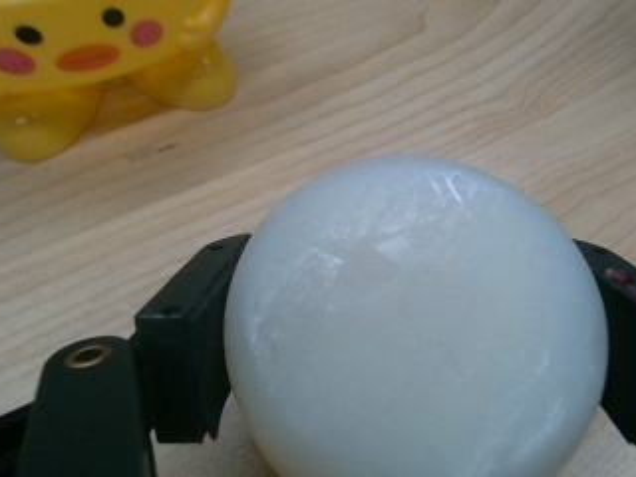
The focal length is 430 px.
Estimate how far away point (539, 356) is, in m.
0.065
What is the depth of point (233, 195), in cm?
14.8
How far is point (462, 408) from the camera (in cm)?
6.1
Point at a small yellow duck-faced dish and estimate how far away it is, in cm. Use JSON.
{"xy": [30, 54], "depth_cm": 11.5}
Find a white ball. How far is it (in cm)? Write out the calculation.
Pixel: (418, 324)
Opposite edges: (227, 317), (603, 317)
Apparent span = 603 − 227 = 376 px
Physical span ≈ 6.3 cm
Depth = focal length × physical span ÷ apparent span = 430 × 6.3 ÷ 376 = 7.2 cm
